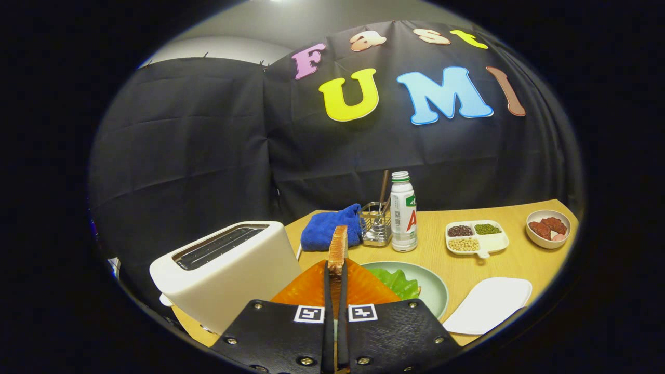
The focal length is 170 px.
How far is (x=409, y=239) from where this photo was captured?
362 mm

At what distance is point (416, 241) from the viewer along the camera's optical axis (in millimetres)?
375

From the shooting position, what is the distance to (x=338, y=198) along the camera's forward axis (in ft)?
2.849

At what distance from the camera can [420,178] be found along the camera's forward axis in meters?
0.631

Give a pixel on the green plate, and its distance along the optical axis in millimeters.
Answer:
(434, 288), 197 millimeters

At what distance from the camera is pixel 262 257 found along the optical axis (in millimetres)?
182

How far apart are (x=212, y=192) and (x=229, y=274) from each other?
84.8 centimetres

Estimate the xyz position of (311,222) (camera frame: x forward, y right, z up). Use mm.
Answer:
(521, -80, -102)

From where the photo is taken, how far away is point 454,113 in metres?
0.481

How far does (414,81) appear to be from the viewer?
52.9 cm

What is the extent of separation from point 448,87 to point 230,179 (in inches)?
48.44

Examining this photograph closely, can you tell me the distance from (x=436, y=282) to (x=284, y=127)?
1087 mm

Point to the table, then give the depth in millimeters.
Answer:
[457, 269], 239 millimeters

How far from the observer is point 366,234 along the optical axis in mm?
451

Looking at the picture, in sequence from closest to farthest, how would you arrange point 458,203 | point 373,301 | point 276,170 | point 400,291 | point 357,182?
1. point 373,301
2. point 400,291
3. point 458,203
4. point 357,182
5. point 276,170

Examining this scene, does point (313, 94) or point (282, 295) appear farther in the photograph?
point (313, 94)

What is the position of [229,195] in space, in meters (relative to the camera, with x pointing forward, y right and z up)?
(0.840, -0.619, -0.013)

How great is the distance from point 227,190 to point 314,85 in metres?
0.855

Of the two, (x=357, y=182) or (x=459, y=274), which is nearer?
(x=459, y=274)
